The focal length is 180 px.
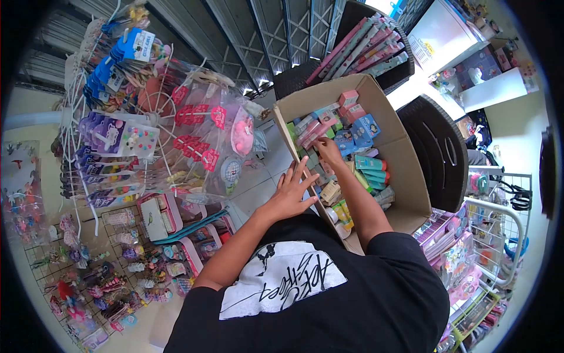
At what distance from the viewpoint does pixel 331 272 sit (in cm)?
22.6

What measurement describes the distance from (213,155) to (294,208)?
223 millimetres

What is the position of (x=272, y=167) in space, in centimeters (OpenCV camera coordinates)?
(-3.9, -4.1, 139.1)

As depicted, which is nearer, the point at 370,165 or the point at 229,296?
the point at 229,296

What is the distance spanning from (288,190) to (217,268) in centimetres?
25.5

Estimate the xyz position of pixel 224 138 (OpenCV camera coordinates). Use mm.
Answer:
(-132, -85, 428)

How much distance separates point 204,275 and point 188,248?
55.6cm

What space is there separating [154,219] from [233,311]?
77.2 cm

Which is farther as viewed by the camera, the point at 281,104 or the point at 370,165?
the point at 370,165

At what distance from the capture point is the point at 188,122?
366 millimetres

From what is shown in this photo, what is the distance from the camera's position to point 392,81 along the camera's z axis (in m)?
0.521

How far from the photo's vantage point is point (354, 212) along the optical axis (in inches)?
17.20

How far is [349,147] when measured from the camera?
0.683 m

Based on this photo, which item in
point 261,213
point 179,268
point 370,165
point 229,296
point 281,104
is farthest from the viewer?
point 179,268

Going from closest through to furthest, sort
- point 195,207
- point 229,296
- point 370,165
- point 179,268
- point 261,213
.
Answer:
point 229,296 → point 261,213 → point 370,165 → point 179,268 → point 195,207

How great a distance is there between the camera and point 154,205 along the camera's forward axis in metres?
0.739

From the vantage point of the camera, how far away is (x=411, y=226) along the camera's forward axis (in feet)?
1.548

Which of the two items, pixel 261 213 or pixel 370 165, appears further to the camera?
pixel 370 165

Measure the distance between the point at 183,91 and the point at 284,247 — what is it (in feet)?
1.417

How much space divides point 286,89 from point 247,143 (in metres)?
0.587

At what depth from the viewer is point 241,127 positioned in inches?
17.19

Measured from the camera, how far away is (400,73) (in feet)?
1.514

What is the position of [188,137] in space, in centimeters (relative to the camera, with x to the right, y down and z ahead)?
(-20.3, -7.9, 36.9)
